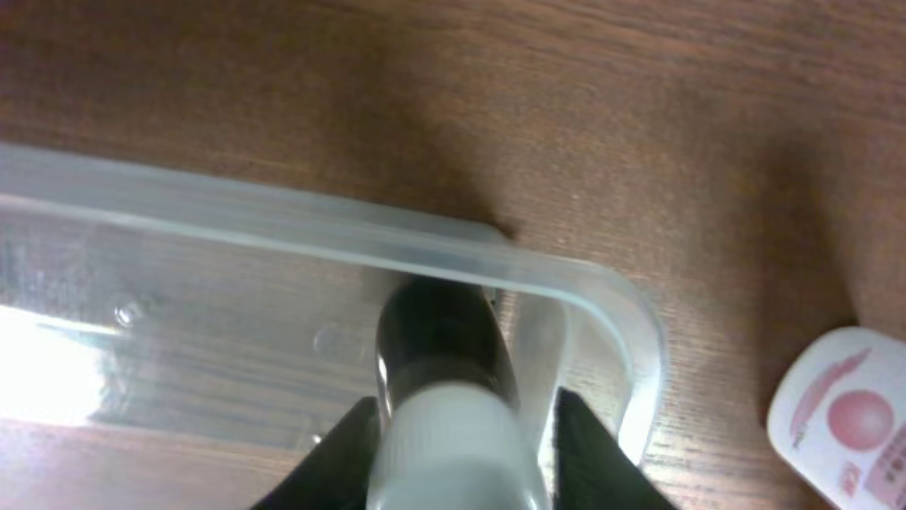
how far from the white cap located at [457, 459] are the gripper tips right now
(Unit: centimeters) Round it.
2
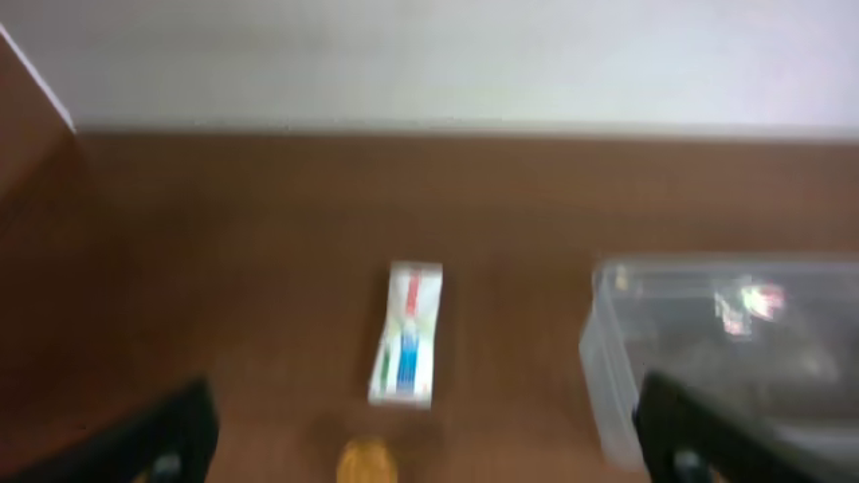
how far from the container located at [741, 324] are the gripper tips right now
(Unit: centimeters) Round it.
44
